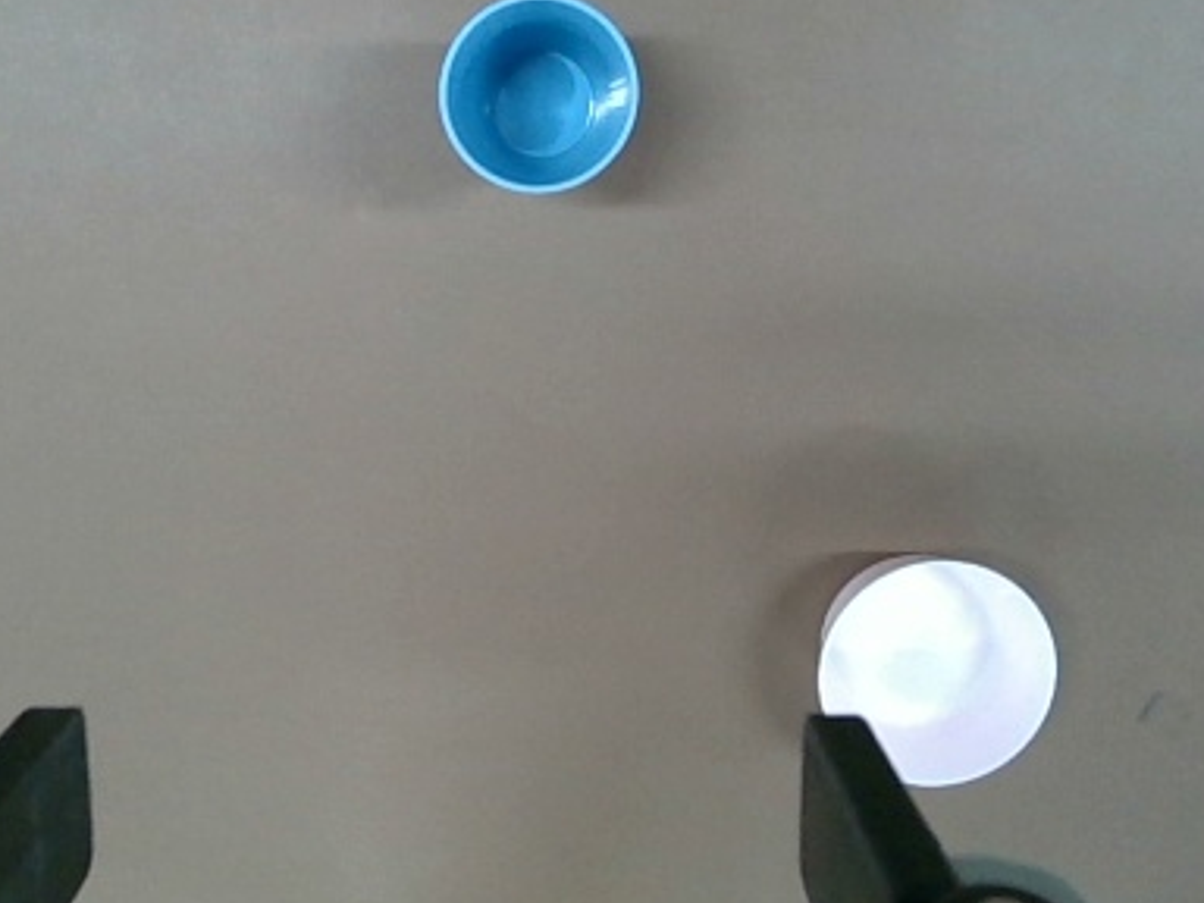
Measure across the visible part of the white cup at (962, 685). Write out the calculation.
Real size ≈ 12.7 cm
Edges: (847, 583), (1026, 741)
Size in the image = √((1026 - 847)² + (741 - 583)²) = 239 px
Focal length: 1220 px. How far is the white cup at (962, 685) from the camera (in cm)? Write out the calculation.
Depth = focal length · real size / size in the image = 1220 · 12.7 / 239 = 64.8 cm
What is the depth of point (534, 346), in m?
0.628
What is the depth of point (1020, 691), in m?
0.631
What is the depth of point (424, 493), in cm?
63.9
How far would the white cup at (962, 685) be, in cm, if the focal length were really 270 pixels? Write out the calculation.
Depth = focal length · real size / size in the image = 270 · 12.7 / 239 = 14.3 cm
